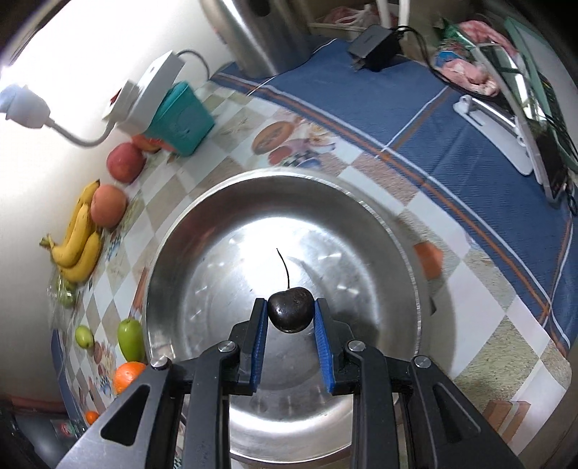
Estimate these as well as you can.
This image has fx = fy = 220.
> Tell me the distance from the camera to pixel (x=345, y=229). (Unit: cm) Return JSON.
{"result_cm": 15.9}
> Please report the distance between the lens and pixel (x=272, y=381). (Unit: cm) Return JSON.
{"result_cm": 15.4}
> Find the depth of pixel (x=195, y=121). (Unit: cm) Return JSON.
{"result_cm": 24.0}
> In this photo, does pixel (x=440, y=308) lie less than 29 centimeters from the point the shot was taken from? Return JSON.
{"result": true}
